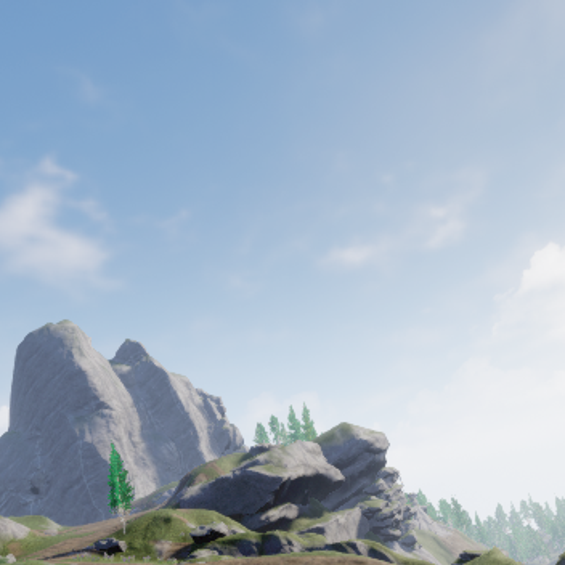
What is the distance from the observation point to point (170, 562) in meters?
47.7

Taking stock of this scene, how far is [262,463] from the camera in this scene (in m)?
78.2

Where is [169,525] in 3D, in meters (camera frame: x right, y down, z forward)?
(-12.74, 28.45, 59.05)

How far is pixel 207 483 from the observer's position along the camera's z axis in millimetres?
73152

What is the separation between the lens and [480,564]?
32.3 metres

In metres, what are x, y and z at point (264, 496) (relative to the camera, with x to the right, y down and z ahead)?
(-2.20, 30.25, 70.07)

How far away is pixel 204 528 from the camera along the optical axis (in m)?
54.0

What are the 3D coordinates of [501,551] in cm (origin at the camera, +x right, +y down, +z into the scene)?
(1733, 2121, 3670)

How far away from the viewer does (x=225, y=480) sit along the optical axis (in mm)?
72819

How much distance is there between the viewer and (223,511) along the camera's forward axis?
69.8 metres

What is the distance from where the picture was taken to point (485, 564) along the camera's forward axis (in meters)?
31.8

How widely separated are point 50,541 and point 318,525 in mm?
34701

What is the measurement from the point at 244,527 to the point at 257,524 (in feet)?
10.8

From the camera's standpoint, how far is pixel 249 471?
73018 mm
